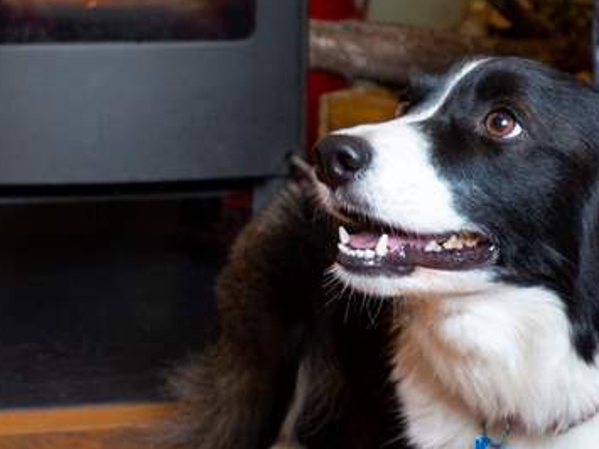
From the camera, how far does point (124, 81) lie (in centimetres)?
254

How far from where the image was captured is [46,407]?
2.19 m

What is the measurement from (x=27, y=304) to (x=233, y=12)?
488 mm

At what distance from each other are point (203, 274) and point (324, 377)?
2.63 feet

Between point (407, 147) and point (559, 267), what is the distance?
15 centimetres

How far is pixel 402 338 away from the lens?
5.63 ft

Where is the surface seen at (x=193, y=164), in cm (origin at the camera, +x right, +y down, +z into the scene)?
(-14, -8, 260)

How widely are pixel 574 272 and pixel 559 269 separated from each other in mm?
13

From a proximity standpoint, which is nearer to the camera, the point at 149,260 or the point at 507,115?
the point at 507,115

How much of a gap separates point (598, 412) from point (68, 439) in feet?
2.34

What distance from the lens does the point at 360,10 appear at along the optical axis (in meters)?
3.42

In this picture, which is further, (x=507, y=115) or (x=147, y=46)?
(x=147, y=46)

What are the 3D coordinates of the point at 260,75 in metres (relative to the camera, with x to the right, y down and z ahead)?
(-0.05, -0.20, 2.61)

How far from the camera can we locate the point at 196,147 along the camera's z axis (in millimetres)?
2596

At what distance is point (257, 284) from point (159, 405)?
260 mm

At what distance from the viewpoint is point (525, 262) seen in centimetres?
153

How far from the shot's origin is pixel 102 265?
112 inches

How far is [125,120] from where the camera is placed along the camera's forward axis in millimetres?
2555

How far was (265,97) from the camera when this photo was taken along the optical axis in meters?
2.61

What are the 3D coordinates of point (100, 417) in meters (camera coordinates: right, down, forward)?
(-0.23, 0.22, 2.18)
